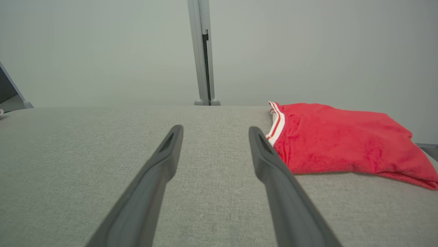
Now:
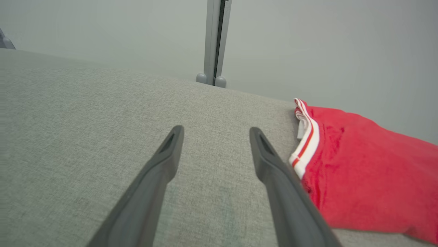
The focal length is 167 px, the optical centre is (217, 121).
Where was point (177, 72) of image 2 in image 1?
[178, 102]
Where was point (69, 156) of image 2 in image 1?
[121, 164]
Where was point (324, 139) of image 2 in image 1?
[288, 122]
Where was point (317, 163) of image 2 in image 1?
[283, 137]
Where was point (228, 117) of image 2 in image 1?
[223, 124]
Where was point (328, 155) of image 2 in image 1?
[291, 131]
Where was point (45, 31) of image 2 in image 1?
[62, 89]
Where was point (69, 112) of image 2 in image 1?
[111, 139]
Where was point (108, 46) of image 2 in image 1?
[117, 92]
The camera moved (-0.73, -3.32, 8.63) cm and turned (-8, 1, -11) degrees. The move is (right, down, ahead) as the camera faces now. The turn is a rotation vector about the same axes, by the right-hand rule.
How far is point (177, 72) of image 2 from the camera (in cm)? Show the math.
Match in image 1: (178, 102)
Lens distortion: small
Corrected for the turn = (178, 102) rotated by (8, -1, 11) degrees = (181, 70)
Parallax in x = 181 - 177 = 4 px, too small to triangulate
Depth by eye ≈ 61.0 cm
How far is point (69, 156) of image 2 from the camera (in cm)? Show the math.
Match in image 1: (121, 164)
Lens distortion: too large to triangulate
Depth by eye ≈ 15.6 cm
